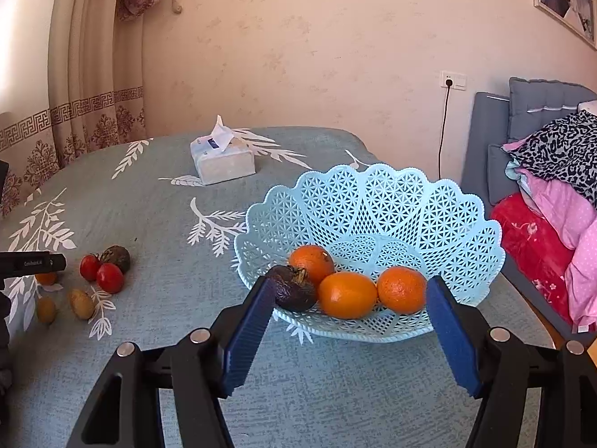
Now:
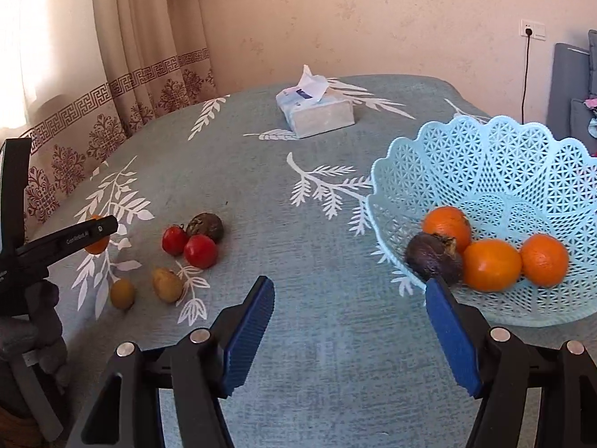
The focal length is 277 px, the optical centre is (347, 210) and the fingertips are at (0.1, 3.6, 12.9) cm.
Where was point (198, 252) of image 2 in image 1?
[108, 278]
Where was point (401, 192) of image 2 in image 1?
[275, 234]
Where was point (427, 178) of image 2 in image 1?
[303, 222]
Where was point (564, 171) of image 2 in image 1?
[438, 210]
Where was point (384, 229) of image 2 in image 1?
[250, 263]
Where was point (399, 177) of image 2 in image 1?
[275, 221]
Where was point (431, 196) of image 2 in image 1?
[305, 238]
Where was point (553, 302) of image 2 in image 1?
[409, 326]
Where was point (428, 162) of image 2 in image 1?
[305, 208]
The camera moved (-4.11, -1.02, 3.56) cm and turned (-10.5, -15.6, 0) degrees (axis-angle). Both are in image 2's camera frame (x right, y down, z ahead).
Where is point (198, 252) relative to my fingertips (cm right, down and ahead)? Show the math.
Same point in image 1: (108, 278)
Lens distortion: too large to triangulate
Estimated depth ≈ 20.2 cm
Right of the camera ≈ -12.3 cm
Down from the camera ≈ 3.4 cm
Offset = (right, down, depth) - fingertips = (-12.3, 3.4, 20.2) - (0.1, 3.6, 12.9) = (-12.4, -0.2, 7.3) cm
Would closing now pinch that exact spot? no
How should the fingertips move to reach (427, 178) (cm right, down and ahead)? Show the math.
Same point in image 1: (303, 222)
Lens distortion: too large to triangulate
Estimated depth ≈ 24.5 cm
Right of the camera ≈ 7.4 cm
Down from the camera ≈ -3.0 cm
Offset = (right, down, depth) - fingertips = (7.4, -3.0, 24.5) - (0.1, 3.6, 12.9) = (7.3, -6.6, 11.6) cm
Would closing now pinch that exact spot? no
